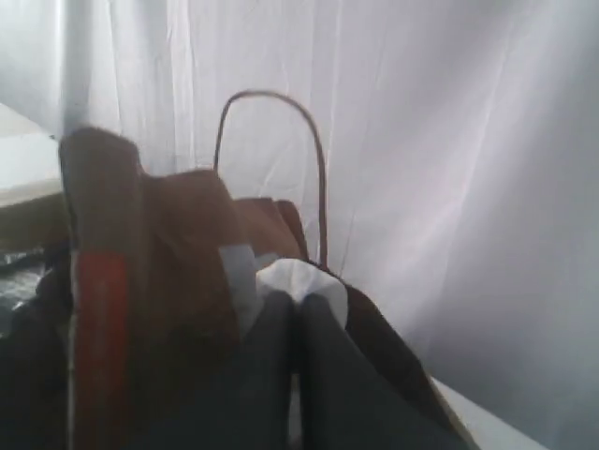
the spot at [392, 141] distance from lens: 23 in
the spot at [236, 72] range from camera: 28 in
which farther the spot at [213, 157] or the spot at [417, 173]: the spot at [213, 157]
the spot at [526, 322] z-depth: 21 in
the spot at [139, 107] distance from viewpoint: 36 in
